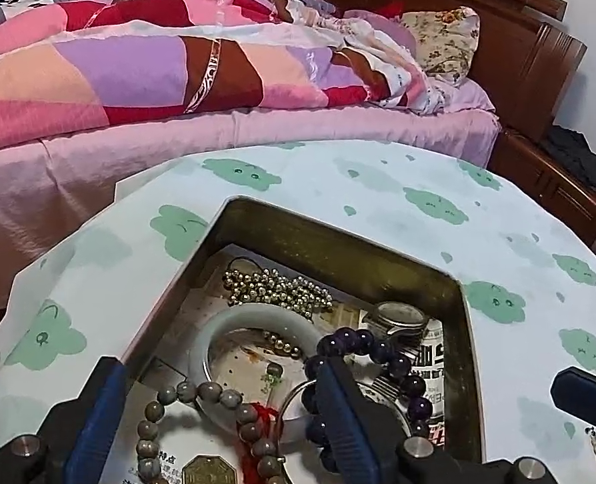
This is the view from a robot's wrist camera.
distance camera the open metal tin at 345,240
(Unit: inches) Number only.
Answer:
9.3
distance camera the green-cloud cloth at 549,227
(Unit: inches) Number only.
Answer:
16.8
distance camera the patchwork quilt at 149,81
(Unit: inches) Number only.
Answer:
27.0
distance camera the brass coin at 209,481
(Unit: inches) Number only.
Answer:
5.5
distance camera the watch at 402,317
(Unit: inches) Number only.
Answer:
8.9
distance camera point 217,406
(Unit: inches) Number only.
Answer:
6.0
